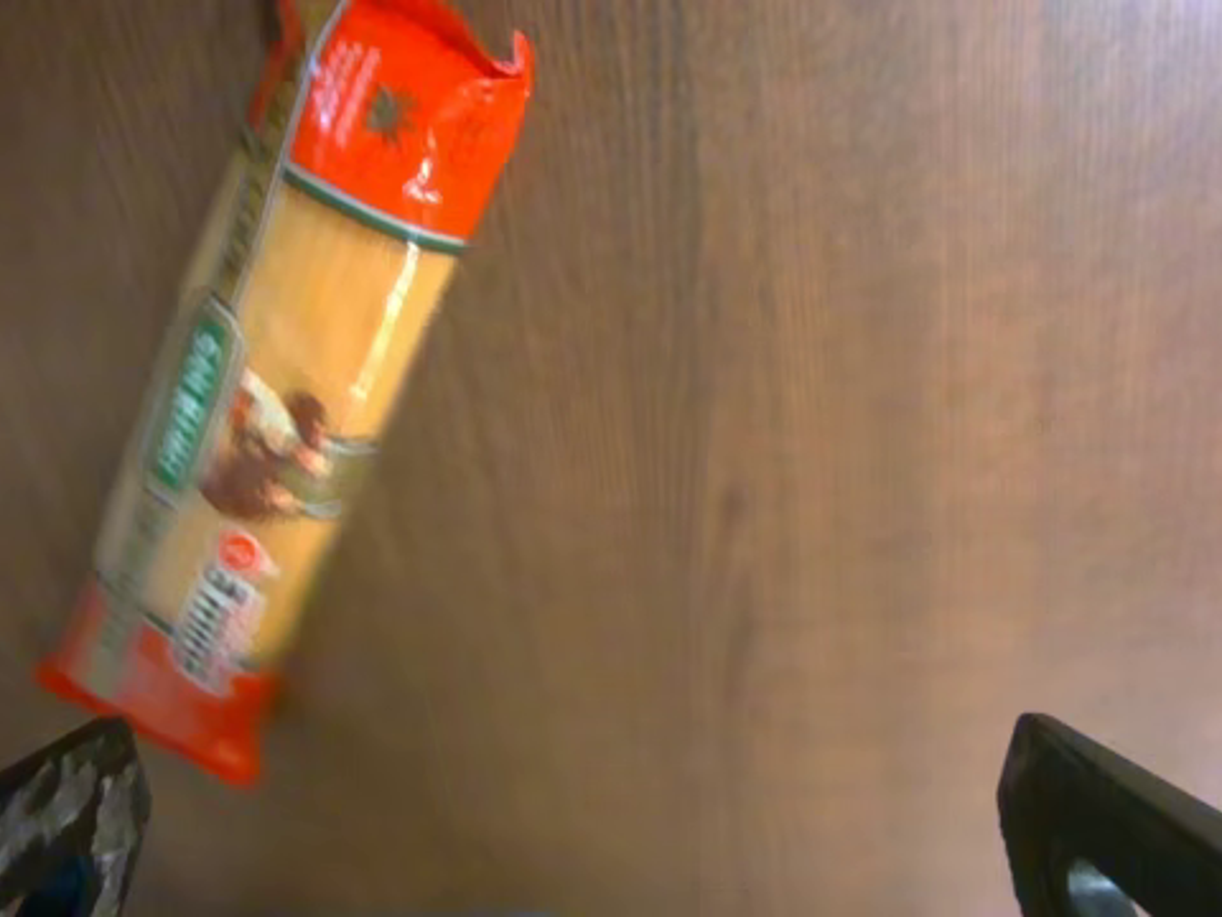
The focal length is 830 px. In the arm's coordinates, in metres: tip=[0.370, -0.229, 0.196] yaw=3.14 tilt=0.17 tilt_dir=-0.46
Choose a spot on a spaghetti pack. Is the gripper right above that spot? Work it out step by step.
Spaghetti pack: pixel (378, 141)
Where the gripper would land: (675, 355)
Offset right in the picture ≈ -0.086 m
Offset up in the picture ≈ 0.069 m
Picture right, in the arm's axes = (cos(yaw), sin(yaw)) = (cos(3.14), sin(3.14)) = (-1.000, 0.002)
Picture up, in the arm's axes = (-sin(yaw), cos(yaw)) = (-0.002, -1.000)
Move = offset right × picture right + offset up × picture up = -0.086 × (-1.000, 0.002) + 0.069 × (-0.002, -1.000) = (0.086, -0.069) m
Goal = tip + move = (0.370, -0.229) + (0.086, -0.069) = (0.456, -0.298) m
Distance to move = √(0.086² + (-0.069)²) = 0.110 m
Lined up (within 0.02 m)? 0.110 ≥ 0.02, so no
